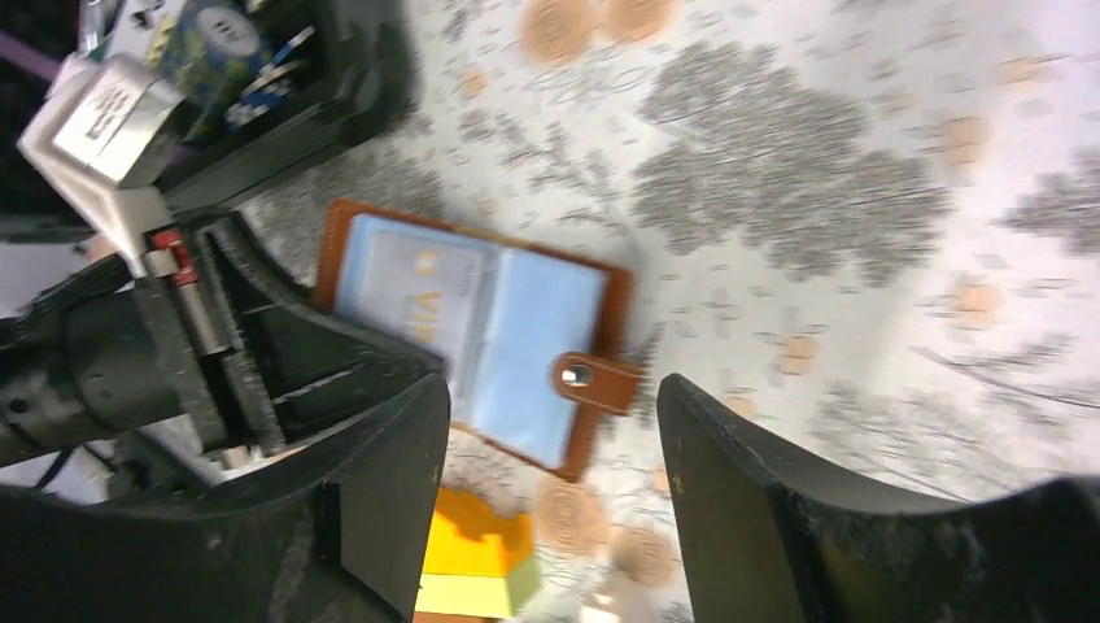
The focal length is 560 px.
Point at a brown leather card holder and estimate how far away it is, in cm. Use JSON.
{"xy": [593, 379], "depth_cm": 23.9}
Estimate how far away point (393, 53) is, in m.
0.288
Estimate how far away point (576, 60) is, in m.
0.266
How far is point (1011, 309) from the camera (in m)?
0.195
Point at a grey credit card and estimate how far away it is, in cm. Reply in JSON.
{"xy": [422, 278], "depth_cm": 26.9}
